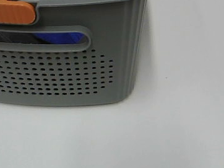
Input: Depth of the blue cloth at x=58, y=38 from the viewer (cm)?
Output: 35.8 centimeters
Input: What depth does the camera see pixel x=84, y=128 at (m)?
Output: 0.416 meters
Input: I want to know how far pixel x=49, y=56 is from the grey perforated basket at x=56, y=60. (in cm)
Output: 0.9 centimeters
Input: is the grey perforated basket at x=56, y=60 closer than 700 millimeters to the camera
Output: yes
